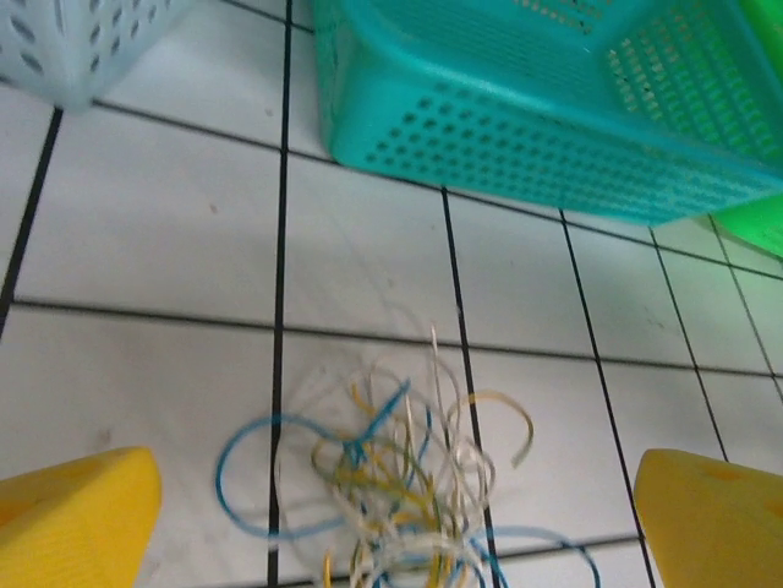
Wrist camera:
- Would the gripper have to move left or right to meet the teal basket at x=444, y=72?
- right
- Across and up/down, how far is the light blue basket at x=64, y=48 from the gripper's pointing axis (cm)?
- left 12.3 cm, up 7.6 cm
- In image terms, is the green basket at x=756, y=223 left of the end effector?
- no
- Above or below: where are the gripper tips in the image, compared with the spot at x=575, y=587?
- above
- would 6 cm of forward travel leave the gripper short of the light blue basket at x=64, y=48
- yes
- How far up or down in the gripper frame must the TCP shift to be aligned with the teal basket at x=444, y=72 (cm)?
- up 6.7 cm
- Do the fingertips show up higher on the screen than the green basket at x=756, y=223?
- no
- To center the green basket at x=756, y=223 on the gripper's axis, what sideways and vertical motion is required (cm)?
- right 29.6 cm, down 4.8 cm
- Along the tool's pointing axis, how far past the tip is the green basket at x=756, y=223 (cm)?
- 30.9 cm
